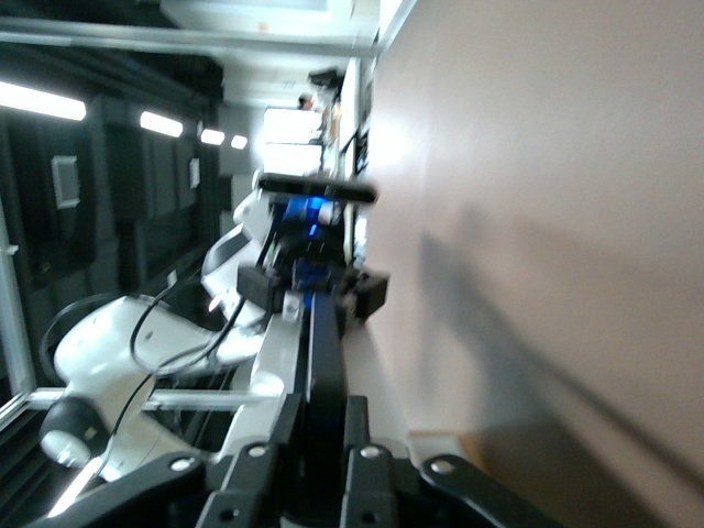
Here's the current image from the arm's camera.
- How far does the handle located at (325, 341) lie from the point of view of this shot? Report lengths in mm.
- 179mm
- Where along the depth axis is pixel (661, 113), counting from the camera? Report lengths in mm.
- 188mm
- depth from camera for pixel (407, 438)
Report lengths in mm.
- 170mm
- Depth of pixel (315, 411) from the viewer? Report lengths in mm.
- 140mm
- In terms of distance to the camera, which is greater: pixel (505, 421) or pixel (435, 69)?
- pixel (435, 69)
